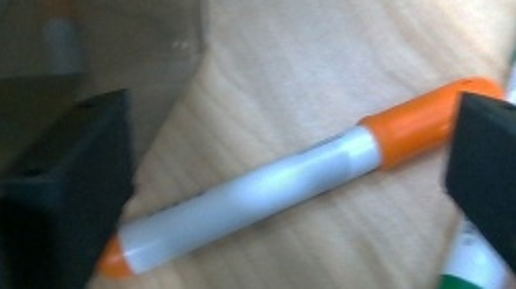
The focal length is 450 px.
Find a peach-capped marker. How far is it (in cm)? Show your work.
Location: (395, 135)
Opposite edges: (291, 158), (308, 198)
Apparent size = √((308 - 291)² + (198 - 158)²) = 43 px
Real size ≈ 1.3 cm
Depth = focal length × real size / apparent size = 450 × 1.3 / 43 = 13.6 cm
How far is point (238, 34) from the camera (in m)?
0.18
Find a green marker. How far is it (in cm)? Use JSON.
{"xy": [475, 271], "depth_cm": 11.8}
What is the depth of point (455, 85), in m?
0.15
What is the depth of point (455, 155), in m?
0.10
